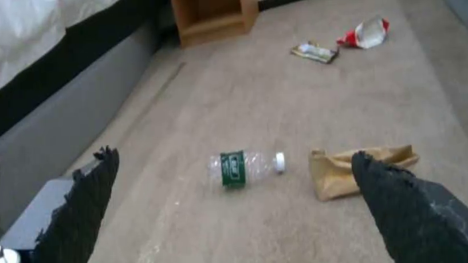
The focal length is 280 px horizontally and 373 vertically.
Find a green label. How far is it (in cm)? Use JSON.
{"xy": [233, 171], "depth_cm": 63.5}
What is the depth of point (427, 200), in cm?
8.2
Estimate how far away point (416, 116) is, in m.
0.665
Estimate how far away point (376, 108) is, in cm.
72.8
